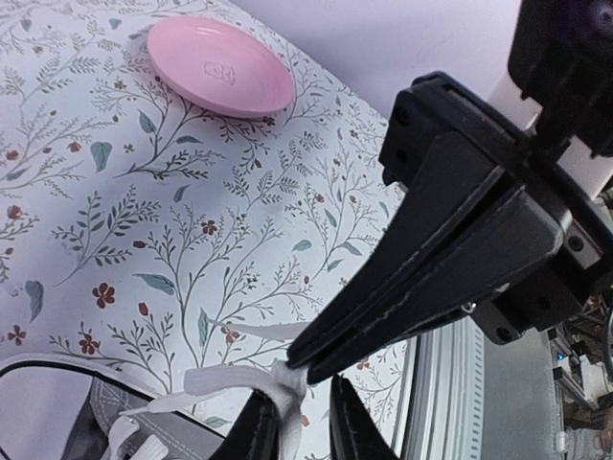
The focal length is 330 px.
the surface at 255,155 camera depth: 34 cm
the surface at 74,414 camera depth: 11 cm
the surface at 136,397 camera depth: 15 cm
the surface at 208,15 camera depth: 44 cm
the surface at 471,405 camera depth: 34 cm
